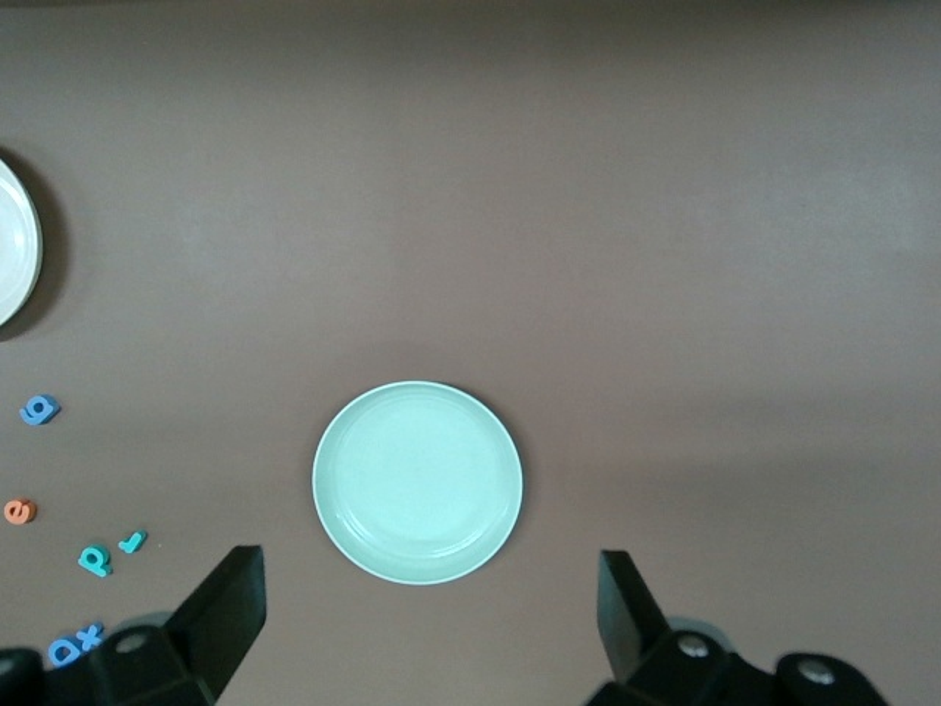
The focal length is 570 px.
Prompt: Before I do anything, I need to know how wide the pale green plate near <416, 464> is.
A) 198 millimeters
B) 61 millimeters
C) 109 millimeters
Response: A) 198 millimeters

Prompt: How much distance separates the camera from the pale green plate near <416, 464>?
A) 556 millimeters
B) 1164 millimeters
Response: A) 556 millimeters

